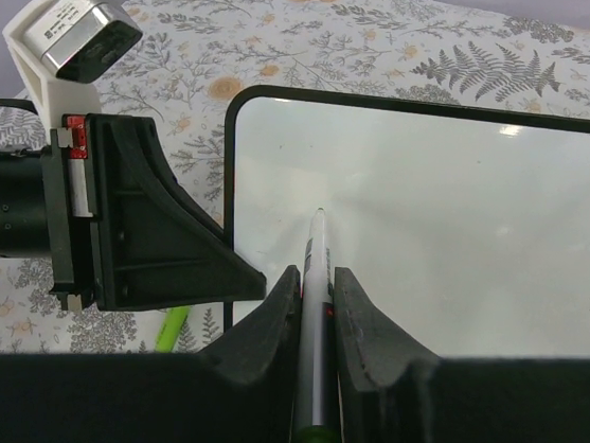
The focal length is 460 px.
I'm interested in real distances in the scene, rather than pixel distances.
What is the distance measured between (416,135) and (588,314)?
0.378 feet

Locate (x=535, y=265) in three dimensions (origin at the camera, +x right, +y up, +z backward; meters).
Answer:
(0.111, -0.020, -0.205)

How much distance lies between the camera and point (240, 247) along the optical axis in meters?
0.267

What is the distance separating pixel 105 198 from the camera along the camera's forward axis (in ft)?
0.758

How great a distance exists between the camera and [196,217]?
0.266 m

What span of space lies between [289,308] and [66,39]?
0.181 meters

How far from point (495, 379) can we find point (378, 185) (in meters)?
0.193

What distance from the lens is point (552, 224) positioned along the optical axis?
196 millimetres

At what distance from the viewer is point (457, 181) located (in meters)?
0.206

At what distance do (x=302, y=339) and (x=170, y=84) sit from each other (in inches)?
19.72

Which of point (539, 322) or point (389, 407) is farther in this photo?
point (539, 322)

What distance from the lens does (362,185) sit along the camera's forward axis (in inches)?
8.84

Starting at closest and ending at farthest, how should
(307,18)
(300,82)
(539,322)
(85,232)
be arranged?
1. (539,322)
2. (85,232)
3. (300,82)
4. (307,18)

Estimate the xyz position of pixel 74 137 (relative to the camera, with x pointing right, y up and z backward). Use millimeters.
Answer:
(-105, 40, -225)

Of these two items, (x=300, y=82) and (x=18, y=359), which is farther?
(x=300, y=82)

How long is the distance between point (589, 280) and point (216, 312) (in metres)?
0.269

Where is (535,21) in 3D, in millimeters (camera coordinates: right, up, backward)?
(289, 240, -529)

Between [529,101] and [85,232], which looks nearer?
[85,232]

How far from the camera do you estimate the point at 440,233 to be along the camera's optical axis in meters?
0.217

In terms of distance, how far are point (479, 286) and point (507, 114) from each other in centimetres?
8.3

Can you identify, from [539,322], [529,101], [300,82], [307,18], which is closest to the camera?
[539,322]

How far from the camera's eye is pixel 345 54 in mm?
537

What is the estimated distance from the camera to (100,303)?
0.241m
